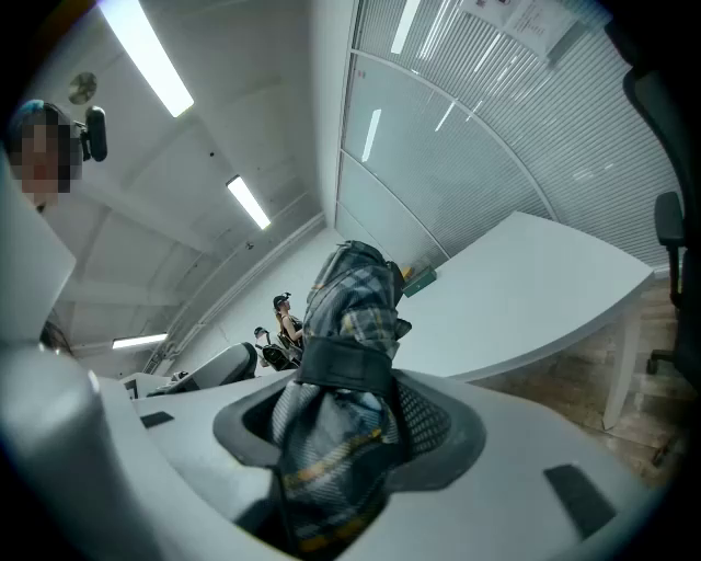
Q1. distance from camera to the surface at (459,342)? (in meters) No need to be exact.
A1. Around 0.4 meters.

Q2. i need the depth for the surface at (500,348)
(in meters) No need to be exact.
A2. Around 0.3 meters.

Q3. how far away is the surface at (273,157) from the camera in this shot
(in meters) No need to be exact.
A3. Around 2.2 meters.

Q4. Tell me the distance from the viewpoint to the surface at (470,209). (in meters) No need to be exact.
A4. Around 1.1 meters.

